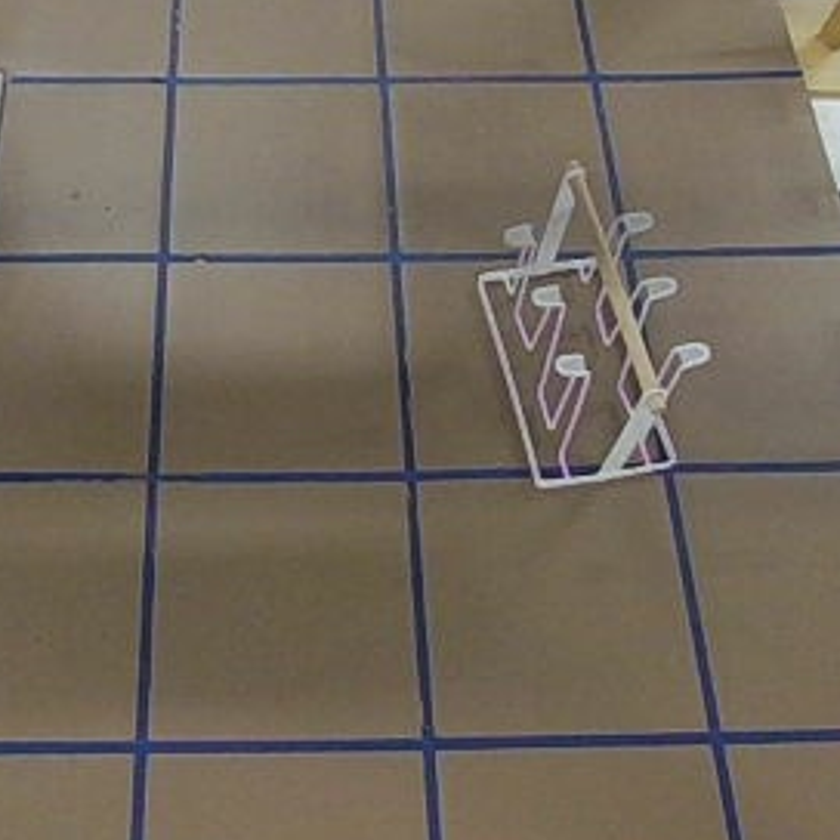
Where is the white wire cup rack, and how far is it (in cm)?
(569, 310), 114.5 cm
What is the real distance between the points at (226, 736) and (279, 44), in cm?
76.6
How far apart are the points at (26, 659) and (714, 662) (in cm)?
59.4
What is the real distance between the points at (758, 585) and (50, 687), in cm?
62.6
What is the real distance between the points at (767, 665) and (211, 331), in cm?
58.7
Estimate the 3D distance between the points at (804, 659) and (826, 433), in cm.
22.1
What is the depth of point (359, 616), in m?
0.999
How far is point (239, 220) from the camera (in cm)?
120.4
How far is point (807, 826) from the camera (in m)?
0.910
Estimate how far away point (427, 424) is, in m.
1.086
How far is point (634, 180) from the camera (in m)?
1.221
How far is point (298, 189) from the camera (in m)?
1.222
